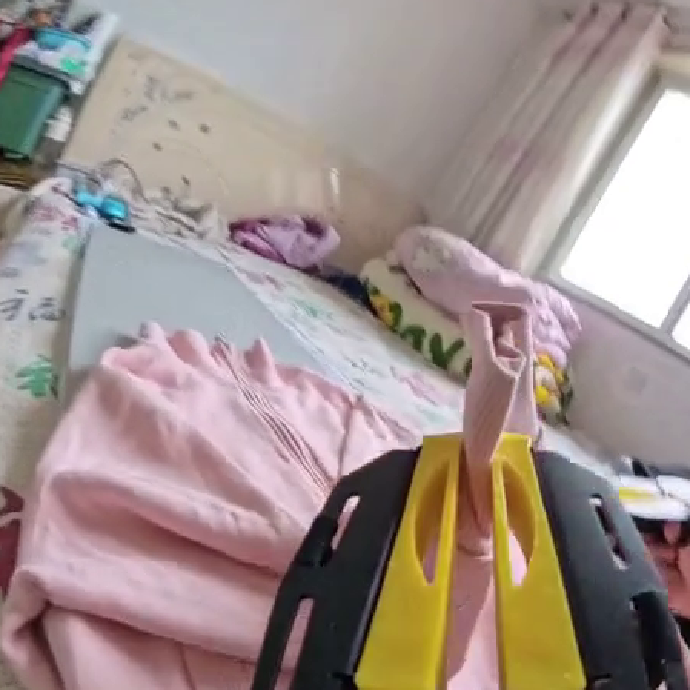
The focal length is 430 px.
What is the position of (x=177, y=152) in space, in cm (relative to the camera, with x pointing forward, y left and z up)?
(164.8, 70.0, 76.5)

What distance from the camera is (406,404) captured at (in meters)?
0.83

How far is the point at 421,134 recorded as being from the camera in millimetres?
2294

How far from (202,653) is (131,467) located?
17.1cm

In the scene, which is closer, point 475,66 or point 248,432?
point 248,432

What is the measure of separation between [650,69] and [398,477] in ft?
9.21

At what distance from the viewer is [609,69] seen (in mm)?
1754

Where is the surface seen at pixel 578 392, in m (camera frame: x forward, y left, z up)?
(1.661, -1.003, -0.187)

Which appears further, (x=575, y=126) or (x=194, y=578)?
(x=575, y=126)

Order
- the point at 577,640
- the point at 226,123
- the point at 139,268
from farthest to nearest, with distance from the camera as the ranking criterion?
the point at 226,123 → the point at 139,268 → the point at 577,640

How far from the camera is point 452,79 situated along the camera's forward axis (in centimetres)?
220.0

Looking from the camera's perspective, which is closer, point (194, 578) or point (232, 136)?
point (194, 578)

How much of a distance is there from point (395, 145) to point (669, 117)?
1.53 metres

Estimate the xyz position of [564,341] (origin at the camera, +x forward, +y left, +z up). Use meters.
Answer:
(1.467, -0.812, 0.031)

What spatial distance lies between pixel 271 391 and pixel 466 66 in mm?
2449

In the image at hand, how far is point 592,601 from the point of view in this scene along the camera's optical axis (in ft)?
0.18

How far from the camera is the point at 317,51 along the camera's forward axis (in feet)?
5.97

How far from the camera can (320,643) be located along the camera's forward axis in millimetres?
63

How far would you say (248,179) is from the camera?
1857 mm

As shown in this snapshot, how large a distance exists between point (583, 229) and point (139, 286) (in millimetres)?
2071

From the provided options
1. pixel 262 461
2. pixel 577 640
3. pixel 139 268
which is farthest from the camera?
pixel 139 268

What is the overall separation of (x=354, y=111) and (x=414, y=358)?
142.8cm

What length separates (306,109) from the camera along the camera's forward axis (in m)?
1.94
